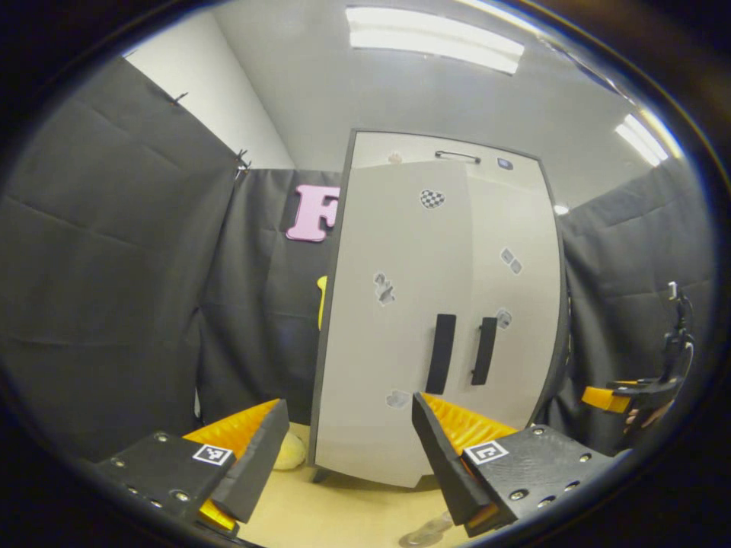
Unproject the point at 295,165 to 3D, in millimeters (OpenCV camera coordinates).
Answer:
(-790, -1433, 2473)

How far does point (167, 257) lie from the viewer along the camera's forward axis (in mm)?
656

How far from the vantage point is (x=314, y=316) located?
0.849 meters

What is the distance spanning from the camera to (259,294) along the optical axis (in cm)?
85.0

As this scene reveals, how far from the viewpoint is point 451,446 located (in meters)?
0.077

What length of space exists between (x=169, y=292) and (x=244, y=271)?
31.4cm

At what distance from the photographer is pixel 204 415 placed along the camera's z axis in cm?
66.4

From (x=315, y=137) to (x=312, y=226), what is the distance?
1675mm

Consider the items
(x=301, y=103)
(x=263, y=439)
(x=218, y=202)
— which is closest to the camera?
(x=263, y=439)

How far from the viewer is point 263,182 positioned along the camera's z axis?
0.984m

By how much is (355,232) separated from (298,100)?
75.12 inches

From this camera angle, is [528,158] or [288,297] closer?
[528,158]

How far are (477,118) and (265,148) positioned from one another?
1.817m

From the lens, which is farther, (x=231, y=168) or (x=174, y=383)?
(x=231, y=168)

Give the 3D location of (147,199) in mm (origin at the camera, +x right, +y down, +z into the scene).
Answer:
(-725, -294, 532)

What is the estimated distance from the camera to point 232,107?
3.602 ft

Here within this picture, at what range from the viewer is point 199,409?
0.677 m

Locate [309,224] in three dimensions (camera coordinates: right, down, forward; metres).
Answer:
(-0.225, -0.231, 0.949)

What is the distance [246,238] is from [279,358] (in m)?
0.555

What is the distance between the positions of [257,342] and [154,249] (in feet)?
1.782

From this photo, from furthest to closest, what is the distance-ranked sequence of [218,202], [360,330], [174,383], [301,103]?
[301,103] > [218,202] > [174,383] > [360,330]

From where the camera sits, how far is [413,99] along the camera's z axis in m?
1.391

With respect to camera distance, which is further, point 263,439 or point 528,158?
point 528,158
